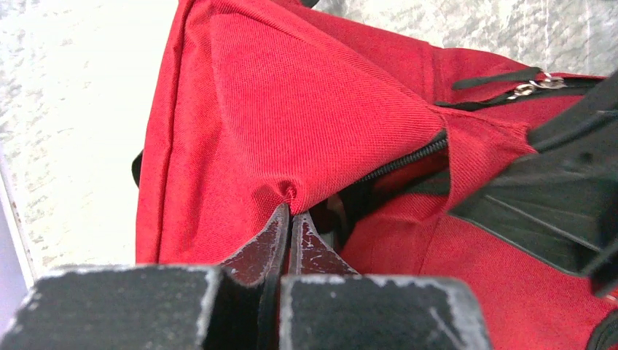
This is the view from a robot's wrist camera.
| est. distance the black zip at column 404, row 160 to the bag at column 306, row 109 (meters) | 0.05 |
| distance from camera to the bag at column 306, row 109 (meters) | 0.15 |
| 3D distance between pixel column 390, row 139 and pixel column 521, row 207 (meters) | 0.07 |
| pixel column 154, row 184 to pixel column 563, row 208 straight line (meters) | 0.24 |
